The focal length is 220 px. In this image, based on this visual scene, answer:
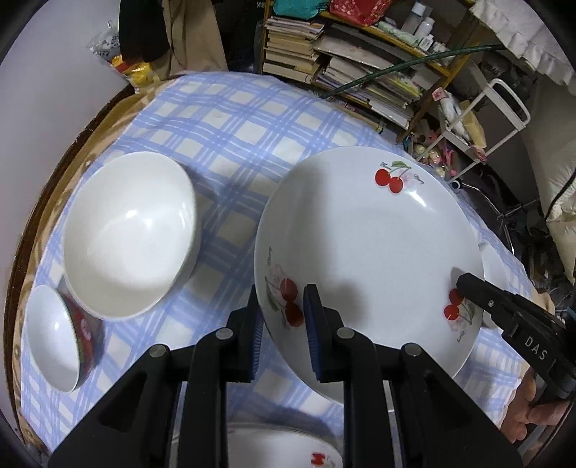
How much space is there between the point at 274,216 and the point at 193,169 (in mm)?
137

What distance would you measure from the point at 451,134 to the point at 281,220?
71.8 centimetres

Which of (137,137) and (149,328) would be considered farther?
(137,137)

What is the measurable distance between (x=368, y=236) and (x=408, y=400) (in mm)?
129

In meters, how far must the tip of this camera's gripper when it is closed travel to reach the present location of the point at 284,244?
0.03

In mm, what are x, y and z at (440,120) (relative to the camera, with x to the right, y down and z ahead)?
(529, -387, 544)

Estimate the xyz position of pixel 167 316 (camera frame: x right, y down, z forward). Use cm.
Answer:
(-10.5, 7.3, 16.8)

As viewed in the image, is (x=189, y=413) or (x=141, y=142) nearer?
(x=189, y=413)

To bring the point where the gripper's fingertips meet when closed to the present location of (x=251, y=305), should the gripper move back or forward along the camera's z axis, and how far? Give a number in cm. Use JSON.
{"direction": "back", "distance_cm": 3.2}

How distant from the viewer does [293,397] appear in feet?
0.54

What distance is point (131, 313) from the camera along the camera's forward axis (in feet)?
0.38

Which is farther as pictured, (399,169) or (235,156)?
(235,156)

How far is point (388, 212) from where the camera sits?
0.17 meters

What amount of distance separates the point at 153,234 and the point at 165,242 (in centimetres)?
1.6

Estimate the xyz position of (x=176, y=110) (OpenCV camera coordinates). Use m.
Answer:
(-0.149, -0.170, 0.244)

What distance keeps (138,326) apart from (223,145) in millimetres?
207

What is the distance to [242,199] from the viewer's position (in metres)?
0.21

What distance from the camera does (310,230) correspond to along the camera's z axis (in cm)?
15.4

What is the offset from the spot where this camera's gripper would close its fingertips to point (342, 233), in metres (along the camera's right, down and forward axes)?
(0.042, -0.035, 0.030)

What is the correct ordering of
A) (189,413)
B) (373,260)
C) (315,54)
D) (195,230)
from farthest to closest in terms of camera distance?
(315,54) > (373,260) > (195,230) > (189,413)

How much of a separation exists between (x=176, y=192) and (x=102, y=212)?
0.08 m

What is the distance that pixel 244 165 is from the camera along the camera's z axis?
0.22 meters

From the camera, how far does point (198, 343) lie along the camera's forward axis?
69 mm

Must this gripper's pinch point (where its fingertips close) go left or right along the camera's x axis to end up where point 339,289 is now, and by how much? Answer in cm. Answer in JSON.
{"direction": "right", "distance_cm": 3.8}

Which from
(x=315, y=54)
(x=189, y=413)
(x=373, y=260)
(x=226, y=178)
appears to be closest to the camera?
(x=189, y=413)

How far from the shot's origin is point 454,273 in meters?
0.15

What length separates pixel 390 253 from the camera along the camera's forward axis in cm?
16.0
